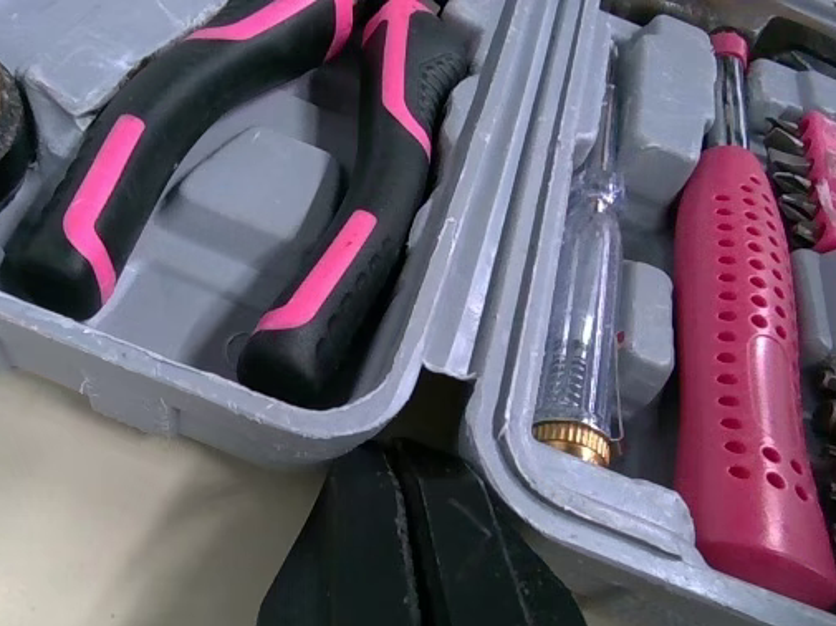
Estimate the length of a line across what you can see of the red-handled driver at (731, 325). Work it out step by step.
Physical size ≈ 2.1 cm
Edge pixels: (679, 334), (795, 316)
Apparent size = √((795 - 679)² + (334 - 316)²) = 117 px
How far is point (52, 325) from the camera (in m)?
0.077
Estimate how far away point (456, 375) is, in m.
0.087
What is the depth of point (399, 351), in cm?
8.5
